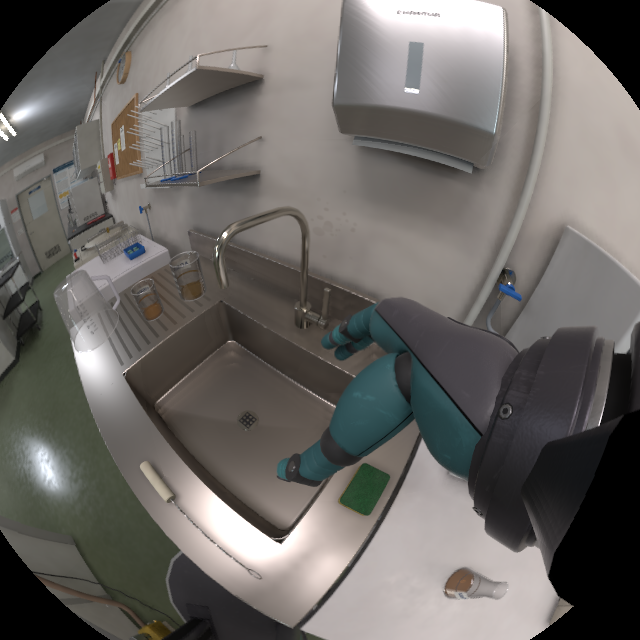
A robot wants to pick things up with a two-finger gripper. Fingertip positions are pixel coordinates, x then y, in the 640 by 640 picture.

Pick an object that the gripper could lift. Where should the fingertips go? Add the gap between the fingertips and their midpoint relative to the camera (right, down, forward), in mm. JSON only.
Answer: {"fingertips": [[343, 480], [381, 498]], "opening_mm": 86, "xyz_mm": [83, 330, 357]}

